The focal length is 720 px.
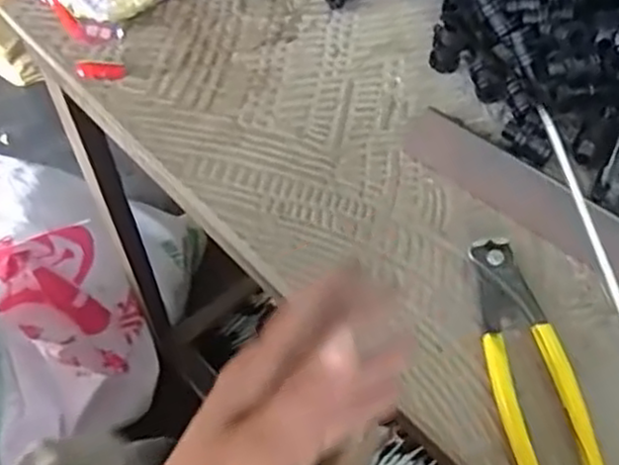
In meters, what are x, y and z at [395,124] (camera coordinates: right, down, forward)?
(0.063, -0.080, 0.517)

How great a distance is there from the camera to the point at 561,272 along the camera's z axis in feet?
1.47

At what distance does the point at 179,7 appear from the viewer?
58.7 centimetres

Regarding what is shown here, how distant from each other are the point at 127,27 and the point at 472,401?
38.4cm

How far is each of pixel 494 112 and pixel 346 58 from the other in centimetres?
12.3

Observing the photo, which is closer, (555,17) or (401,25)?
(555,17)

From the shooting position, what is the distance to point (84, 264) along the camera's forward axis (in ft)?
3.36

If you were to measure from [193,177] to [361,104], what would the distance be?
0.14m

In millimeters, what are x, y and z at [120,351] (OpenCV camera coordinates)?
(-258, 162, 1038)

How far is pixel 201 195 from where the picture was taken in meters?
0.48

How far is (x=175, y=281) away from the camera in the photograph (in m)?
1.25

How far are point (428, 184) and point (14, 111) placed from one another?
1.48 m

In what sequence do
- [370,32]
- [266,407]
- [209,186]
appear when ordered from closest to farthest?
[266,407], [209,186], [370,32]

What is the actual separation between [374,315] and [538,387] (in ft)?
0.43

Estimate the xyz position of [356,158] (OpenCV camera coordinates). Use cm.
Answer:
(3.4, -5.2, 49.9)

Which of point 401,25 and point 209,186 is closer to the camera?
point 209,186

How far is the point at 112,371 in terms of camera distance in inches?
41.25

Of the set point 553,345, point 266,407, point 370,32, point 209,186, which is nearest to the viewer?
point 266,407

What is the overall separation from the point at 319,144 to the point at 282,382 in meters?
0.25

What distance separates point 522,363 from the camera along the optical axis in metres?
0.42

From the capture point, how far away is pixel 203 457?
0.28 m

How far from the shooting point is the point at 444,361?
41.4 centimetres

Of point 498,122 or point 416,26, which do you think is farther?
point 416,26
